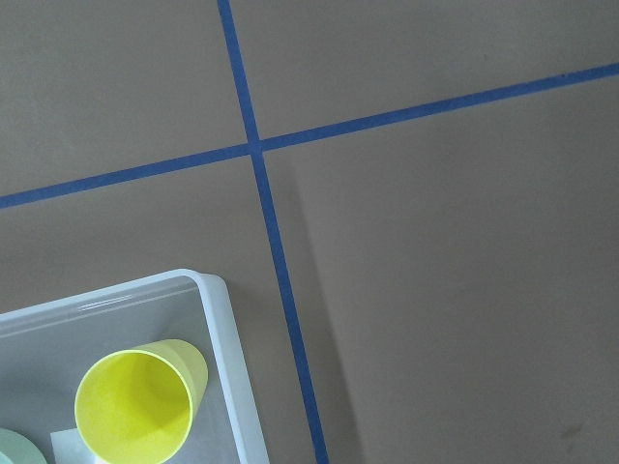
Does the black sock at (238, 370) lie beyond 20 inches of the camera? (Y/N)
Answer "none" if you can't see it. none
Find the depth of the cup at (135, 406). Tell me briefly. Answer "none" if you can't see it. The camera is separated from the cup at (135, 406) by 13.1 inches.
